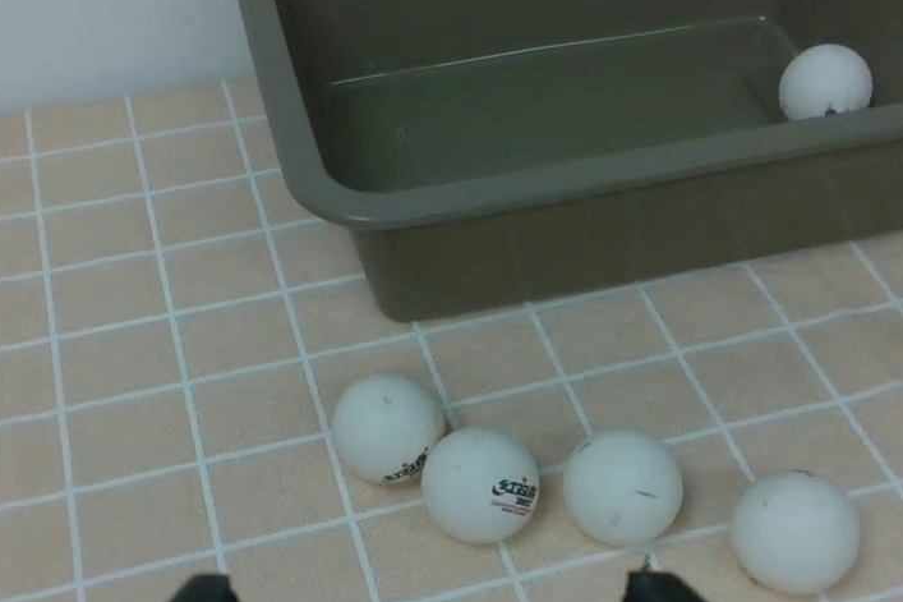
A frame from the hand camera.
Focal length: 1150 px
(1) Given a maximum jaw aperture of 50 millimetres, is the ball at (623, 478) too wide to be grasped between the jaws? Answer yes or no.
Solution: no
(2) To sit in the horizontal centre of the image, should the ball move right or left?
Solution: left
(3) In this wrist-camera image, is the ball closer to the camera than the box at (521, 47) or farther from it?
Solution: closer
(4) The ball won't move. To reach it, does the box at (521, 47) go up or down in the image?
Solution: down
